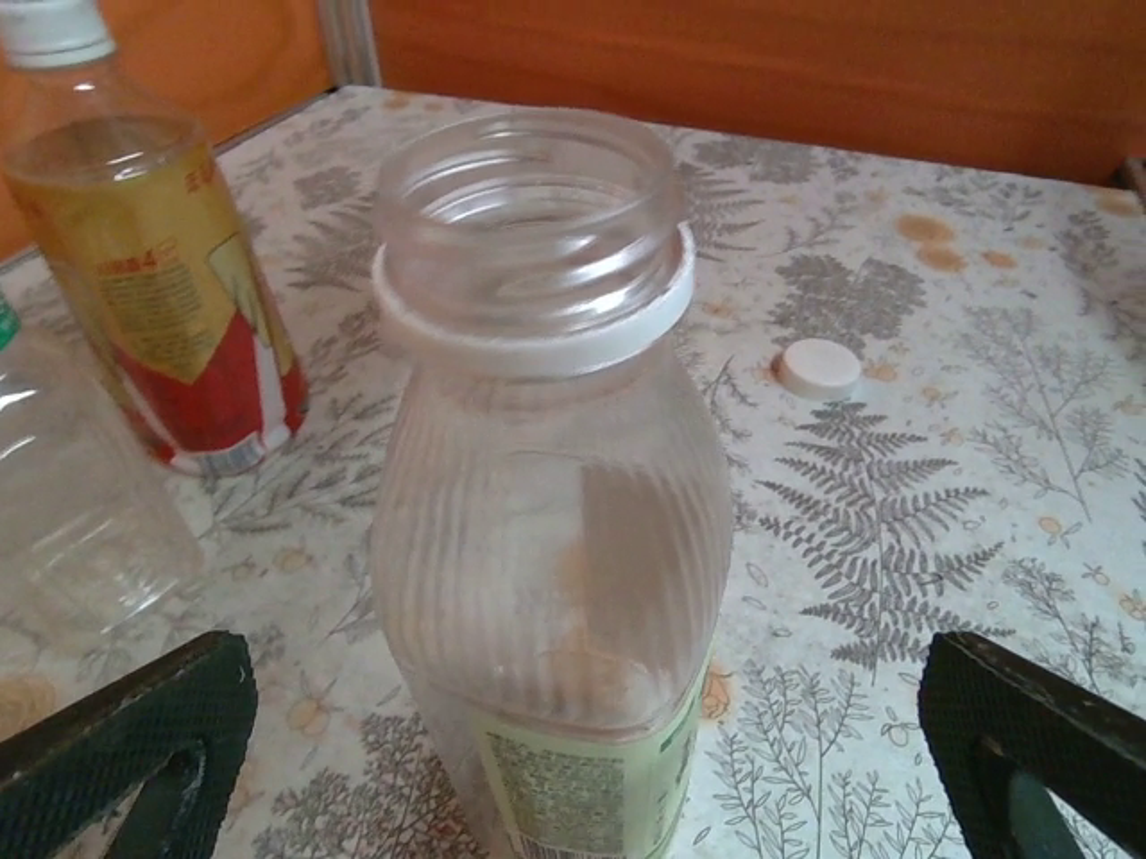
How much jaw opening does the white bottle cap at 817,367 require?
4.0 cm

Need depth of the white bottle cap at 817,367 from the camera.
35.5 cm

